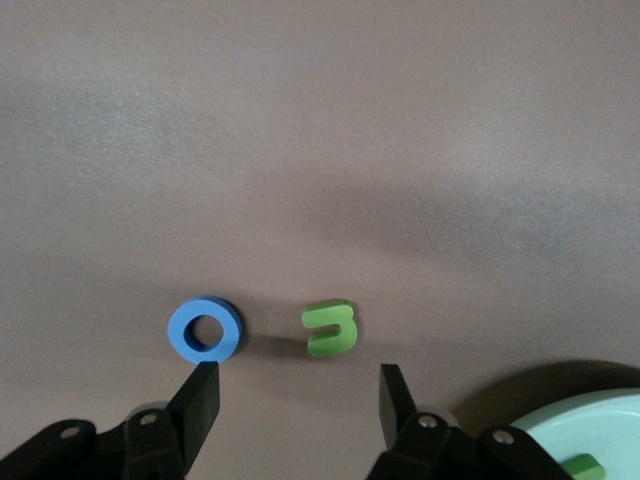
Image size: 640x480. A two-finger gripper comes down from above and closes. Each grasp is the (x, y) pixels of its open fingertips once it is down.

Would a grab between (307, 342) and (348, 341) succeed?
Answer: No

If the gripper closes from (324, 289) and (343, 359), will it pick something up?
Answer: Yes

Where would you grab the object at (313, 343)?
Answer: [[281, 331], [377, 320]]

